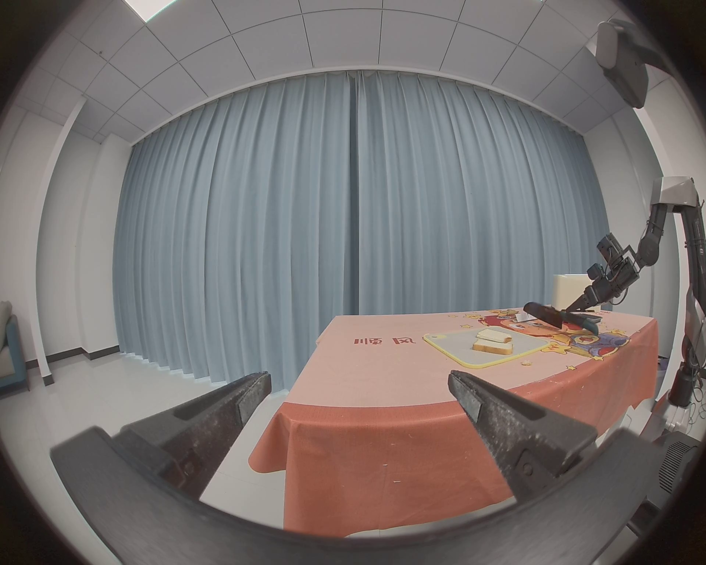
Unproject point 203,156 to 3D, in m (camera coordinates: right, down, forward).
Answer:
(-1.390, -1.149, 1.311)

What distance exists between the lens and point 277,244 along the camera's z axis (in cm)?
131.8

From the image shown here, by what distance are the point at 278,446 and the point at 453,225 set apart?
4.736 feet

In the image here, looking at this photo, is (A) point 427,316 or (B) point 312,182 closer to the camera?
(A) point 427,316

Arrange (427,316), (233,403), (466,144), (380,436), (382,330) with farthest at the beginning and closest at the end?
1. (466,144)
2. (427,316)
3. (382,330)
4. (380,436)
5. (233,403)

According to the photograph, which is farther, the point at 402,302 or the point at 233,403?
the point at 402,302

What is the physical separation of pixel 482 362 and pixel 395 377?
16.2 centimetres

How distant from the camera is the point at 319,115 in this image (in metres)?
1.253

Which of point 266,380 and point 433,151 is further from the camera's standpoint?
point 433,151

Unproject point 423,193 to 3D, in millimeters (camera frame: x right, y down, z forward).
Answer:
(499, -606, 1237)

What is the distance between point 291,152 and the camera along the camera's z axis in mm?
1261

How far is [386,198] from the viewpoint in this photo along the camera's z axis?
4.085 feet

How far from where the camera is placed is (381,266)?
1258 millimetres

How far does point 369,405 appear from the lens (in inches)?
7.85

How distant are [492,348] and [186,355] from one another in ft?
6.872

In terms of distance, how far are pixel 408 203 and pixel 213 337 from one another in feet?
5.927

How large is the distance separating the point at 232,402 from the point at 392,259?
1.236 meters

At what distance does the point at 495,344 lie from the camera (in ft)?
1.035

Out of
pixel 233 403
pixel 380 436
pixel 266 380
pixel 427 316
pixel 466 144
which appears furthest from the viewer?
pixel 466 144

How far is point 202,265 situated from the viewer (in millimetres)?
1287

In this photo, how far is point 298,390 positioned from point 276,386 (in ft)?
4.539

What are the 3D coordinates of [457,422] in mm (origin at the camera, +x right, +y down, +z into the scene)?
(117, 158, 164)

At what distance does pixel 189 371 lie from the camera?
1.317m
